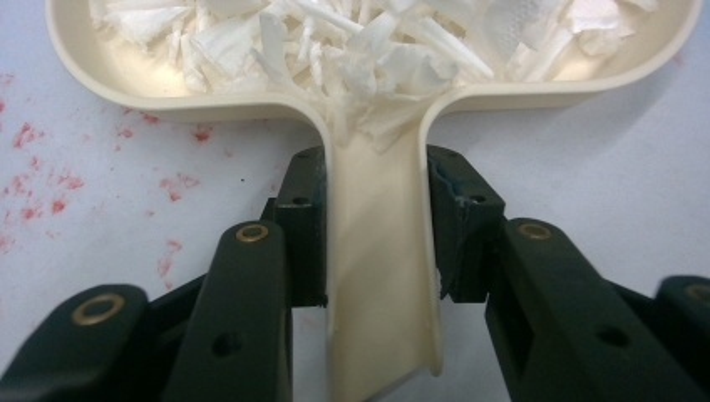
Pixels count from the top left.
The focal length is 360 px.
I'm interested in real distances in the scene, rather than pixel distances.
<question>Straight-line distance, the spot at (x=511, y=173) to the spot at (x=226, y=97)? A rough figure will do.</question>
<answer>~9 centimeters</answer>
<question>If I drew a straight line from the spot at (x=484, y=340) to the spot at (x=509, y=293), how long would it be? A rough figure will do.</question>
<answer>~5 centimeters</answer>
<question>Pick the nearer of the spot at (x=509, y=293) and the spot at (x=618, y=205).</question>
<answer>the spot at (x=509, y=293)</answer>
<question>Work out how far the spot at (x=511, y=173) is from the camera's viewpoint. A rough figure will do.</question>
<answer>~11 centimeters</answer>
<question>Judging by depth only, is the spot at (x=484, y=340) nearer to the viewer than the spot at (x=439, y=255)? Answer yes or no.</question>
<answer>no</answer>
